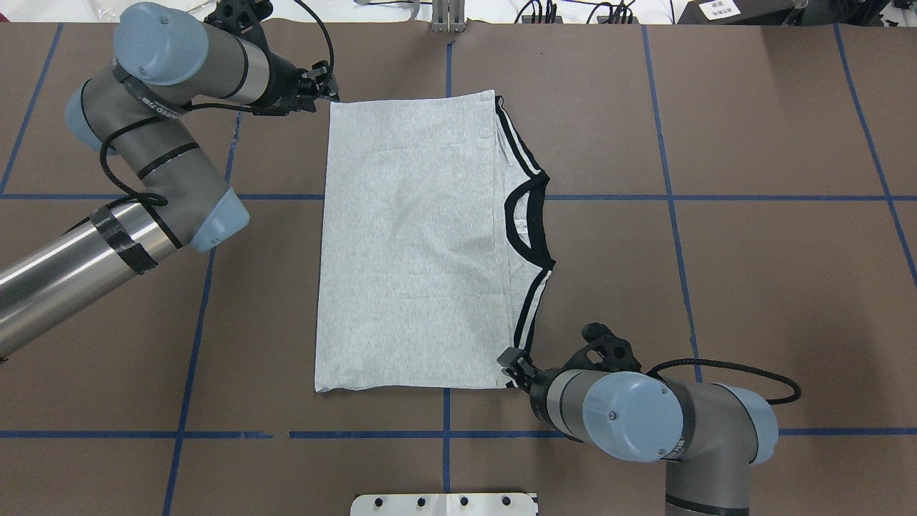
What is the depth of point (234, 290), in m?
0.828
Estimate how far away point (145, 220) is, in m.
0.542
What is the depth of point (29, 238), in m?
0.857
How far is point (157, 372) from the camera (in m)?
0.789
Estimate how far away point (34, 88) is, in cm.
97.5
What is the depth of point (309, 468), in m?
0.737
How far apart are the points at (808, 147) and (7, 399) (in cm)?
142.2
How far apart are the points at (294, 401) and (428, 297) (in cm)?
26.1
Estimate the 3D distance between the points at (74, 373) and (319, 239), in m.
0.425
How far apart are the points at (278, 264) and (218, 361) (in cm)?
17.9
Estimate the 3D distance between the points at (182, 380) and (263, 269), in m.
0.210
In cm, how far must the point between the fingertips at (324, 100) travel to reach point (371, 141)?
13.9
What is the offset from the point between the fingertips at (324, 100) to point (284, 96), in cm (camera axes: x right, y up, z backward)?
-1.2, -4.1, 14.7
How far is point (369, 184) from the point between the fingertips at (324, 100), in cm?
16.3
